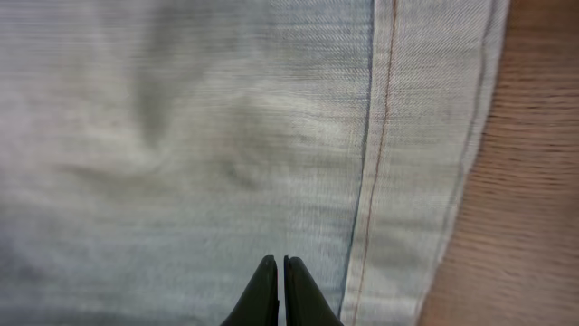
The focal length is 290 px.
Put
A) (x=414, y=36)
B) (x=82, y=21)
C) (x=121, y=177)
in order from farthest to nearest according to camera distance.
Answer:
1. (x=121, y=177)
2. (x=82, y=21)
3. (x=414, y=36)

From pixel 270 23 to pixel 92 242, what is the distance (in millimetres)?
152

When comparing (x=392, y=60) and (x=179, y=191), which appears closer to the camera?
(x=392, y=60)

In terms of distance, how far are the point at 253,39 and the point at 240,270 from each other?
108mm

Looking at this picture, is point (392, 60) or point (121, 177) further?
point (121, 177)

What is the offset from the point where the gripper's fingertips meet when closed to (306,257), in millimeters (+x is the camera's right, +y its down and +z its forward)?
(9, 10, 42)

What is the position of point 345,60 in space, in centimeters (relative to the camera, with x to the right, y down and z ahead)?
(2.1, -3.7, 10.5)

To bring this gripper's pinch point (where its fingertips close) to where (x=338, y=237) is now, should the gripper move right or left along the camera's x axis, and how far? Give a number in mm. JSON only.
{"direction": "right", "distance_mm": 23}

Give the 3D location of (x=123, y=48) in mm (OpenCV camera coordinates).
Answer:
(-67, -47, 120)

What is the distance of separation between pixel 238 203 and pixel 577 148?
12.9 centimetres

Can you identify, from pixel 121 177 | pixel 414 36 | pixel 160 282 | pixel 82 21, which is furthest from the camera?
pixel 160 282

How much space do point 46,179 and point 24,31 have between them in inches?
2.85

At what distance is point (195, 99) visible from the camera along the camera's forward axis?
0.12 meters

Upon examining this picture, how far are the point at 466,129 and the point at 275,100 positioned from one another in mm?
71

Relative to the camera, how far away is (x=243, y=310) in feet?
0.20

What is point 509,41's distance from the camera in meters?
0.09

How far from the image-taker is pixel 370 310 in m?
0.14

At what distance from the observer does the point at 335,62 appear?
0.349 feet

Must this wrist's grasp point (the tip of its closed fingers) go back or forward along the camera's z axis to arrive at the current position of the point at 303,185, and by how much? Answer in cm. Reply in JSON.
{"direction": "forward", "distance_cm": 3.0}

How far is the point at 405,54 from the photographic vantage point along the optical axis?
0.10 meters

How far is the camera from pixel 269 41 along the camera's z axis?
10.8 centimetres

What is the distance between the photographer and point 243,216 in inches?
5.37

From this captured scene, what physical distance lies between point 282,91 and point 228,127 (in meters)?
0.03

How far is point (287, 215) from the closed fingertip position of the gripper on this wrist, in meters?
0.04

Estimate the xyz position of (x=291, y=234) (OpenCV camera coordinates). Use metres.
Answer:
(0.002, 0.033, 0.135)

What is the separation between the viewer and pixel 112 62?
0.12m

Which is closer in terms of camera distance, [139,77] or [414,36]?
[414,36]
